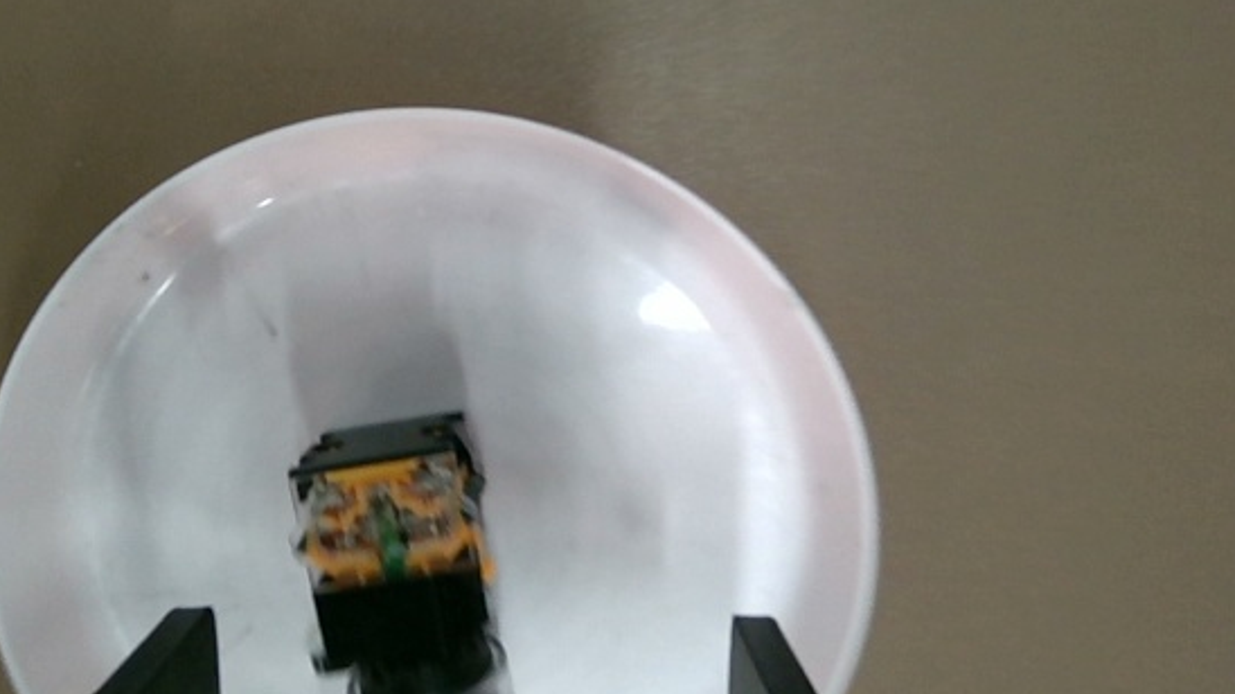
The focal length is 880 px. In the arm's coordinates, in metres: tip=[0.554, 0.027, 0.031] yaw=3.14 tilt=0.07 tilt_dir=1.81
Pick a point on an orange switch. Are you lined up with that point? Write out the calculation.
Orange switch: at (395, 553)
Where the gripper would land: (483, 613)
Error right in the image ≈ -0.017 m
Error up in the image ≈ 0.014 m
Image right, in the arm's axes = (cos(yaw), sin(yaw)) = (cos(3.14), sin(3.14)) = (-1.000, 0.002)
Image up, in the arm's axes = (-sin(yaw), cos(yaw)) = (-0.002, -1.000)
Move = error right × image right + error up × image up = -0.017 × (-1.000, 0.002) + 0.014 × (-0.002, -1.000) = (0.017, -0.014) m
Goal = tip + move = (0.554, 0.027) + (0.017, -0.014) = (0.571, 0.013) m
Length of the move = √(0.017² + (-0.014)²) = 0.022 m
Lined up (within 0.02 m)? 0.022 ≥ 0.02, so no
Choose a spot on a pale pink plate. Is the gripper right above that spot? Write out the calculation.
Pale pink plate: at (715, 291)
Where the gripper would land: (483, 613)
Error right in the image ≈ 0.048 m
Error up in the image ≈ 0.061 m
Image right, in the arm's axes = (cos(yaw), sin(yaw)) = (cos(3.14), sin(3.14)) = (-1.000, 0.002)
Image up, in the arm's axes = (-sin(yaw), cos(yaw)) = (-0.002, -1.000)
Move = error right × image right + error up × image up = 0.048 × (-1.000, 0.002) + 0.061 × (-0.002, -1.000) = (-0.048, -0.061) m
Goal = tip + move = (0.554, 0.027) + (-0.048, -0.061) = (0.506, -0.034) m
Length of the move = √((-0.048)² + (-0.061)²) = 0.078 m
Lined up (within 0.02 m)? 0.078 ≥ 0.02, so no
